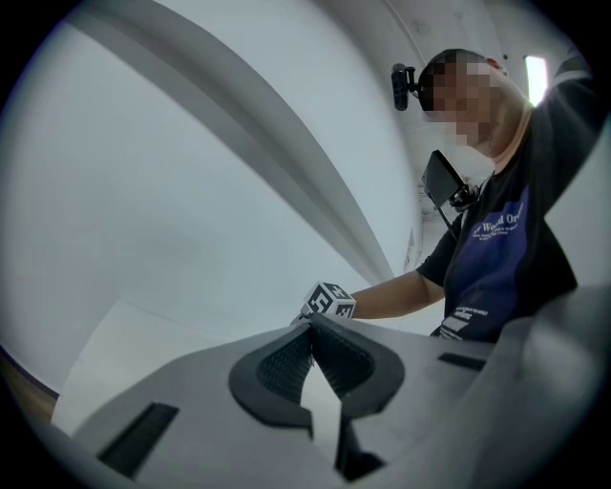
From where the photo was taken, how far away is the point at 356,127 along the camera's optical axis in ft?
1.914

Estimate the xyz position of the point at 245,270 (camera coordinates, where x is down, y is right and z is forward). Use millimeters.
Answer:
(98, -220, 484)

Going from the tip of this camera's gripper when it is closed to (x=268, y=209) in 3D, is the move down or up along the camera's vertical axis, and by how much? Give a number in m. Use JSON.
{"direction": "up", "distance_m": 0.179}

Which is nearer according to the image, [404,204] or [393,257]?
[393,257]

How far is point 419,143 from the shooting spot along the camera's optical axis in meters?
1.355

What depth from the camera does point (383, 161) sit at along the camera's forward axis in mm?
824

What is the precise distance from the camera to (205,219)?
38.2cm

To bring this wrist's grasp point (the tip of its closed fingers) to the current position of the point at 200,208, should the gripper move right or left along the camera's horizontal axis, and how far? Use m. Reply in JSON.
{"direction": "left", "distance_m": 0.330}

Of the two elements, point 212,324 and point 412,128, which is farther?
point 412,128

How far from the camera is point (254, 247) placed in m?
0.501

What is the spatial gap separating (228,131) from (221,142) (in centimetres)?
5.4

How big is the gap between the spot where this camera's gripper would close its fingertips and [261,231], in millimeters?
450

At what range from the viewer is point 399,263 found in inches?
50.37

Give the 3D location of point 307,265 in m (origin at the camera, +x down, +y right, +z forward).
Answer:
(0.105, 0.000, 0.686)

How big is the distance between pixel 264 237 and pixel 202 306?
32.1 cm

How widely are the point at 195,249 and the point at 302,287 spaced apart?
473 millimetres

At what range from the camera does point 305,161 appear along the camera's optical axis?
0.535 m

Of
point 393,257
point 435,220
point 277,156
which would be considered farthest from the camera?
point 435,220

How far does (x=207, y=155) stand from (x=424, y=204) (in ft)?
9.736

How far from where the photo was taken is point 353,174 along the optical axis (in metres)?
0.581

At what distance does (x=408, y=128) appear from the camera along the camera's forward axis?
4.172ft

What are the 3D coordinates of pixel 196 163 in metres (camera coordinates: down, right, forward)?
(-0.239, -0.336, 0.339)

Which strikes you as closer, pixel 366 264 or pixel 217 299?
pixel 217 299

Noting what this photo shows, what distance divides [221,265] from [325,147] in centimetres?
53.2

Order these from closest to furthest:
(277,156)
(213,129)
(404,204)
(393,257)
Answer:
(213,129) → (277,156) → (393,257) → (404,204)

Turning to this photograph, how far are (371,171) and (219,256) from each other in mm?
819

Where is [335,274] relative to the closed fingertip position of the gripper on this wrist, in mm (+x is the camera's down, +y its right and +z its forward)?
(136, 159, 738)
